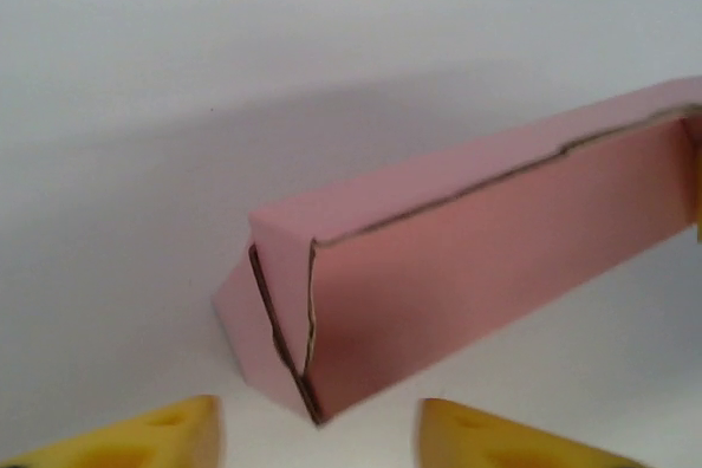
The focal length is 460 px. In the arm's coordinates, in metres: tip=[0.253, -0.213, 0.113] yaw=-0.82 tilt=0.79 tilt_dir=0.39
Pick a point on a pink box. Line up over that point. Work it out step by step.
Pink box: pixel (508, 193)
Going straight down, the gripper lands at: (317, 418)
Error right in the image ≈ 0.047 m
Error up in the image ≈ 0.053 m
Image right, in the arm's axes = (cos(yaw), sin(yaw)) = (cos(-0.82), sin(-0.82)) = (0.682, -0.731)
Image up, in the arm's axes = (-sin(yaw), cos(yaw)) = (0.731, 0.682)
Move = error right × image right + error up × image up = 0.047 × (0.682, -0.731) + 0.053 × (0.731, 0.682) = (0.071, 0.002) m
New position = tip + move = (0.253, -0.213) + (0.071, 0.002) = (0.324, -0.211) m
Length of the move = √(0.071² + 0.002²) = 0.071 m
Lined up before moving (within 0.02 m)? 0.071 ≥ 0.02, so no
